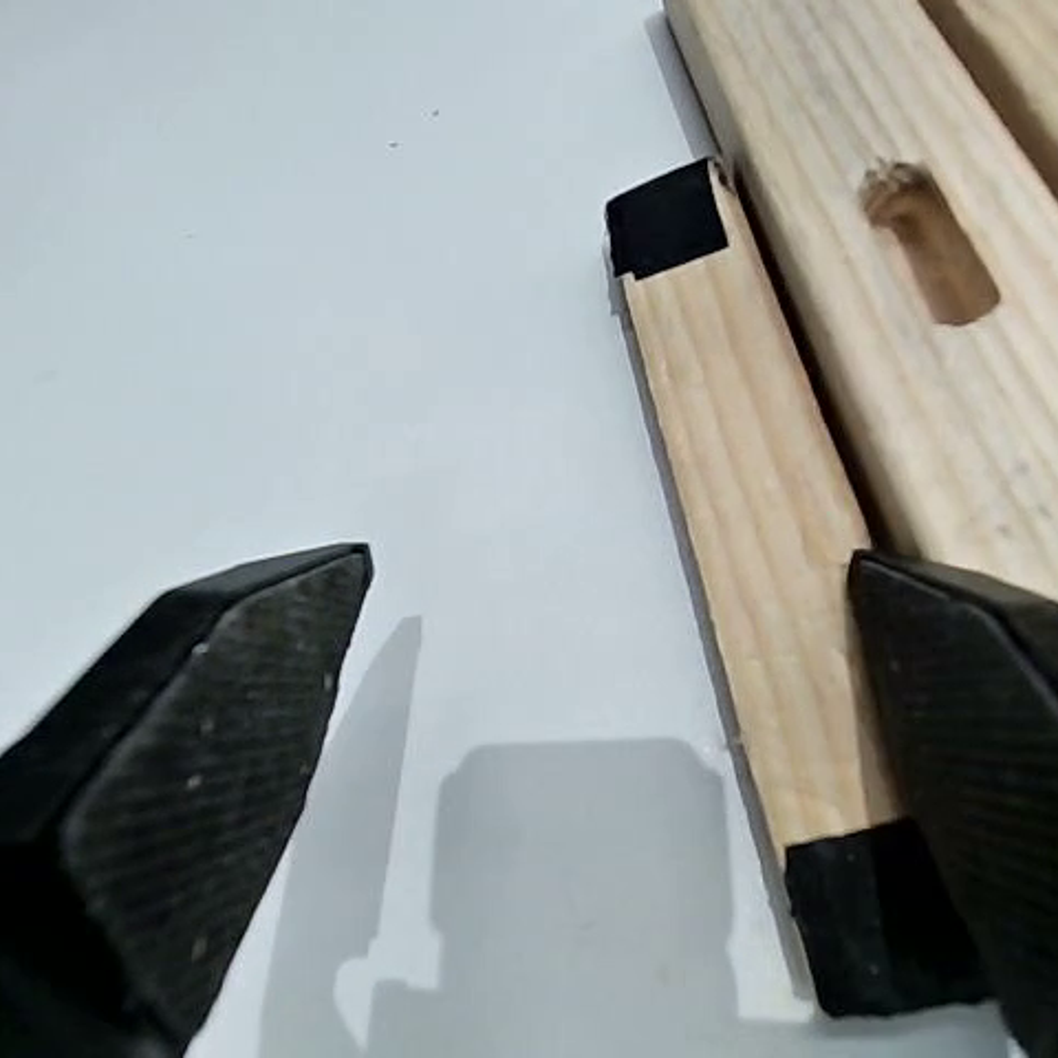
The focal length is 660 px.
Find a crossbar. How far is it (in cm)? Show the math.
Pixel: (737, 444)
Edge pixels: (678, 168), (898, 1013)
Span in the image = sqrt((898 - 678)^2 + (1013 - 168)^2) = 873 px
Actual span ≈ 13.9 cm
Distance = focal length * actual span / span in the image = 660 * 13.9 / 873 = 10.5 cm
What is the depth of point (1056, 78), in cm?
10.7
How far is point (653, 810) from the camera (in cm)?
10.2
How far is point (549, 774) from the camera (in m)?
0.11
